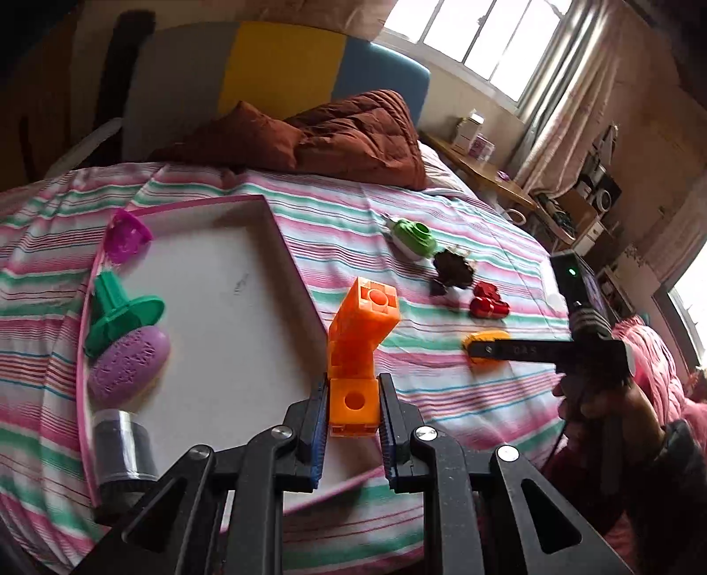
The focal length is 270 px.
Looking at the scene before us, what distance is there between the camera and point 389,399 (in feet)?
0.313

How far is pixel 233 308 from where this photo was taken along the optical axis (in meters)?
0.216

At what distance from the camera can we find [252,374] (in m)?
0.187

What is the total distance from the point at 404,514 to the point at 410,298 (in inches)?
8.85

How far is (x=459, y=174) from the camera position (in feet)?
3.163

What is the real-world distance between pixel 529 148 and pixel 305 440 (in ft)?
6.433

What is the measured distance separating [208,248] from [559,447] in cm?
46.3

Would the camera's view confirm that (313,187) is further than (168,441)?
Yes

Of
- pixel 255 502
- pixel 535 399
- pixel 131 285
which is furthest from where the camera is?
pixel 535 399

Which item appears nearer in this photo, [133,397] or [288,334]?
[133,397]

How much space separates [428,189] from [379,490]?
62.5 cm

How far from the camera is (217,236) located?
0.860ft

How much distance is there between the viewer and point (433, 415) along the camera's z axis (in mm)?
215

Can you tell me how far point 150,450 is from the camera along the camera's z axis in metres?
0.125

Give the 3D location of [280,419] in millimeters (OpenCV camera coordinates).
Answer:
(-49, 76, 174)

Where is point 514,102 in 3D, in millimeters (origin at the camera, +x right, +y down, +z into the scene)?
(1041, -1317, 1112)

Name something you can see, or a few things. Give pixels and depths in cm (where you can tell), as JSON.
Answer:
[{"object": "magenta cup", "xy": [126, 230], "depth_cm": 18.6}, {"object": "green stamp", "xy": [119, 310], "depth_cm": 14.2}, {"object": "dark cylinder", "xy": [124, 447]}, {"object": "orange block chain", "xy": [363, 319]}]

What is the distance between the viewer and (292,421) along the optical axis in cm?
8.5
